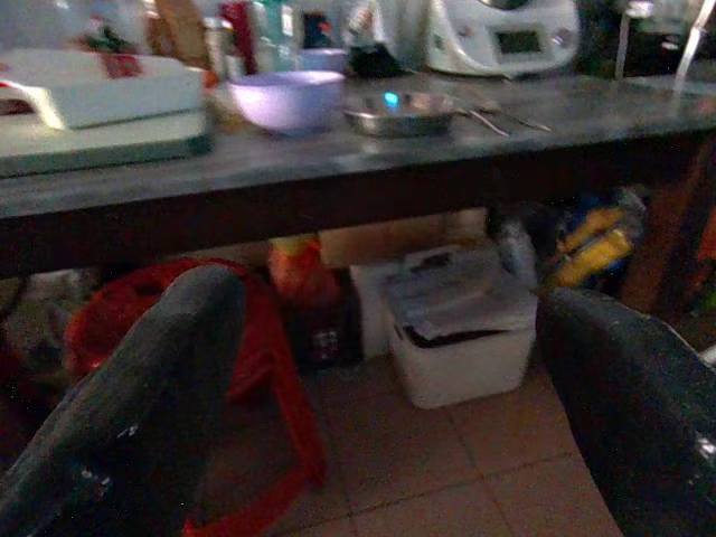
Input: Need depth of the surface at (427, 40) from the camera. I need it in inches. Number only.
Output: 39.7
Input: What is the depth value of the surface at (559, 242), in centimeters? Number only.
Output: 111.4
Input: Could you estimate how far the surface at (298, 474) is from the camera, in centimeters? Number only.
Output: 88.6
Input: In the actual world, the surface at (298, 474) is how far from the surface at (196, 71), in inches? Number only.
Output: 28.9
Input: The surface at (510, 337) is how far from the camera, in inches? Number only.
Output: 40.2
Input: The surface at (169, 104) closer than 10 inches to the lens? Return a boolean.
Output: False
